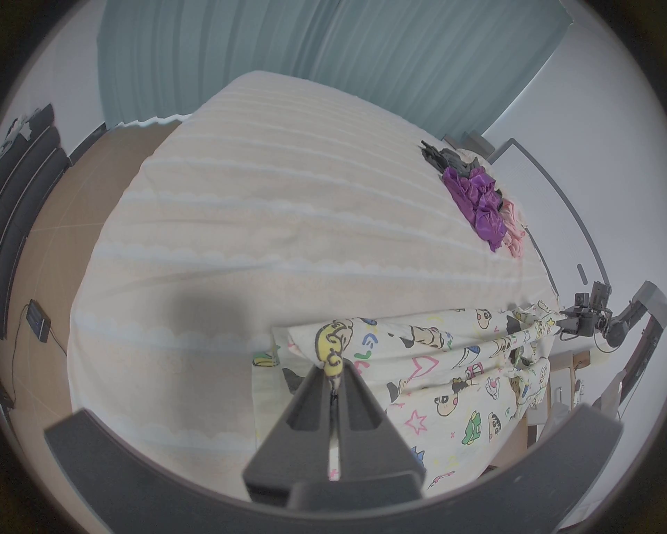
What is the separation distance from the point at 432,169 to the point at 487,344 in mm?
551

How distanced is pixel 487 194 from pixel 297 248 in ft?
2.130

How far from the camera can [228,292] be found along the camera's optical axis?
0.143 metres

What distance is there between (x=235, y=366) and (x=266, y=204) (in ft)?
0.561

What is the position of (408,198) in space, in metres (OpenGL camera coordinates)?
(0.148, 0.134, -0.326)

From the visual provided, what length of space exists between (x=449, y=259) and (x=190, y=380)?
37.5 centimetres

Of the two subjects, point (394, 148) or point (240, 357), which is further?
point (394, 148)

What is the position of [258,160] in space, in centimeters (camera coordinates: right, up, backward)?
(-10.9, 15.7, -23.4)

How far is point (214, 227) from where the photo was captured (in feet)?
0.538

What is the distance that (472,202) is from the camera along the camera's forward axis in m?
0.435

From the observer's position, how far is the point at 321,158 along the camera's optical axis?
11.33 inches

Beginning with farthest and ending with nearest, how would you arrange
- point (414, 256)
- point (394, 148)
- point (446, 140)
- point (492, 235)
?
point (446, 140), point (394, 148), point (492, 235), point (414, 256)

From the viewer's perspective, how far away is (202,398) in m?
0.097

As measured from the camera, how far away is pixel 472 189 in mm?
432

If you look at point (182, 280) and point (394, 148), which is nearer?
point (182, 280)

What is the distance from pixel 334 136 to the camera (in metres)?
0.355

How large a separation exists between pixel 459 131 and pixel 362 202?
2.002 m

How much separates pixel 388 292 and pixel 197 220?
0.737 ft

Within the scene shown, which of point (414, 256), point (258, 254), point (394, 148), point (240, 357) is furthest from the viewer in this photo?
point (394, 148)

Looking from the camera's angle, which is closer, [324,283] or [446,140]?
[324,283]

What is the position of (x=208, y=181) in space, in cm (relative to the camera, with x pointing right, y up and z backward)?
(-15.6, 10.8, -18.7)

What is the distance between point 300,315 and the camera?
6.10 inches

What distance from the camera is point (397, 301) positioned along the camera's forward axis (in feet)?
0.653
